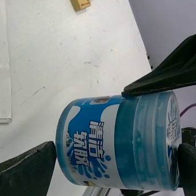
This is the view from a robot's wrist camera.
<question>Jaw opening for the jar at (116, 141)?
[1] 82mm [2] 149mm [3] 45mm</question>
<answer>1</answer>
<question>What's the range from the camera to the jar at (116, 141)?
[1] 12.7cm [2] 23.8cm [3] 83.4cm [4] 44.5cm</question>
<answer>1</answer>
